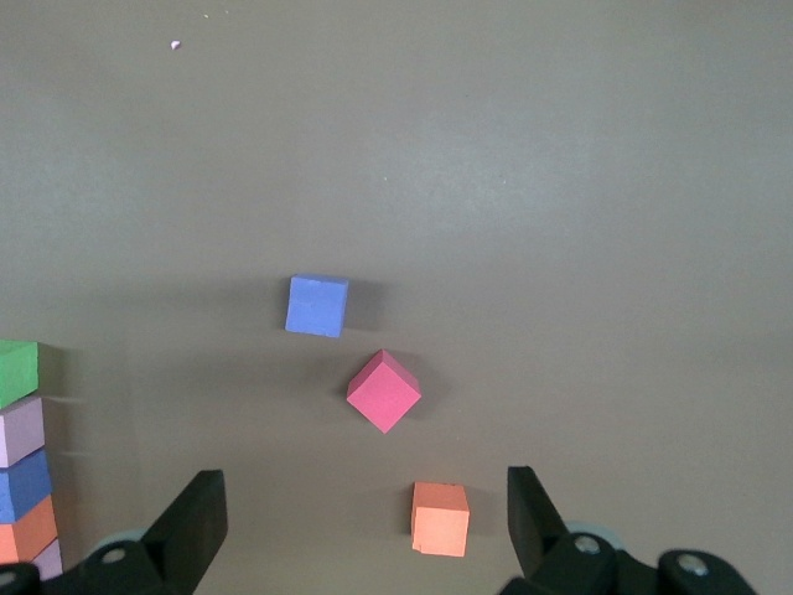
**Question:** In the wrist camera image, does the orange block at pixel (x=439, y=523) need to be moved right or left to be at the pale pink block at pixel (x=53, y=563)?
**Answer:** Left

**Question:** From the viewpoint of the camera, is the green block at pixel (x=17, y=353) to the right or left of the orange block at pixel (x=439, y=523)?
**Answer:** Left

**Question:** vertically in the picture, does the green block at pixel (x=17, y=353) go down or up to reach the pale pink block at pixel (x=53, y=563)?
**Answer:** Down

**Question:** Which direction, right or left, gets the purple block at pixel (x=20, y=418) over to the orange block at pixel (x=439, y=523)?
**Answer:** Right

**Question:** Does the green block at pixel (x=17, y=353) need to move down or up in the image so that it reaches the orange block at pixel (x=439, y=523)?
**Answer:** Down

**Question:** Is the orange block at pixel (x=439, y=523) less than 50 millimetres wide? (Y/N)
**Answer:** N

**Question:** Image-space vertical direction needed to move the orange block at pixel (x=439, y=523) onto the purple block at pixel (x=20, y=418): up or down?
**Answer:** Up

